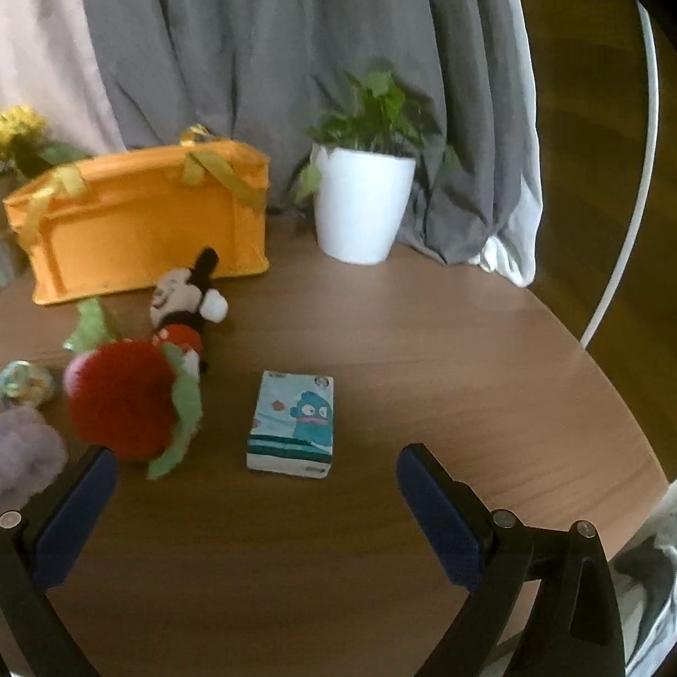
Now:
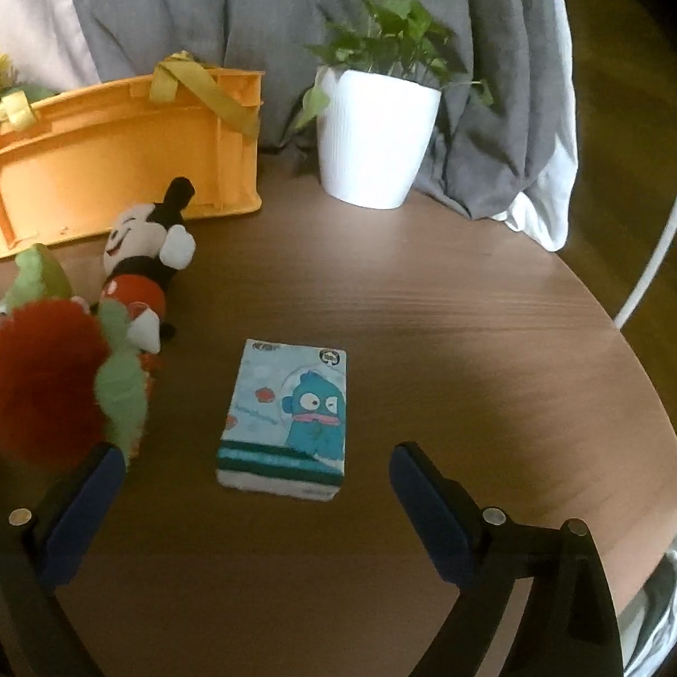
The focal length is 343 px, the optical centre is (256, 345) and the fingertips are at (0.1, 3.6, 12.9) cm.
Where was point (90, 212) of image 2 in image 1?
[129, 270]
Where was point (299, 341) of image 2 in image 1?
[302, 371]
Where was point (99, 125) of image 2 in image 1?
[140, 199]
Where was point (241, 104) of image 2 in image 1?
[253, 185]
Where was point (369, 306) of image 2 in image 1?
[364, 343]
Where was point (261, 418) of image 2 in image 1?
[276, 420]
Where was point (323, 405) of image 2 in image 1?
[317, 412]
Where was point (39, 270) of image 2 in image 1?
[101, 318]
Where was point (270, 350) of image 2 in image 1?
[281, 377]
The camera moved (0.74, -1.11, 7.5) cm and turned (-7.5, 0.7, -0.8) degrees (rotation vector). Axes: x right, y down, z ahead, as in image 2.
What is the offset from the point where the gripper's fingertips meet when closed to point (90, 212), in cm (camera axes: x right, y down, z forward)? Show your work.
Match in image 1: (129, 270)
Lens distortion: too large to triangulate
Estimated depth ≈ 27.4 cm
Right of the camera ≈ -15.4 cm
Down from the camera ≈ -12.2 cm
From the fingertips = (right, down, depth) − fingertips = (-15.4, -12.2, 27.4) − (0.1, 3.6, 12.9) = (-15.5, -15.8, 14.5) cm
Would the fingertips close on that exact spot? no
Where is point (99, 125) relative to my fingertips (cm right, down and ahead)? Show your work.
Match in image 1: (140, 199)
Lens distortion: too large to triangulate
Estimated depth ≈ 21.2 cm
Right of the camera ≈ -12.6 cm
Down from the camera ≈ -17.7 cm
From the fingertips = (right, down, depth) − fingertips = (-12.6, -17.7, 21.2) − (0.1, 3.6, 12.9) = (-12.7, -21.3, 8.3) cm
Would the fingertips close on that exact spot? no
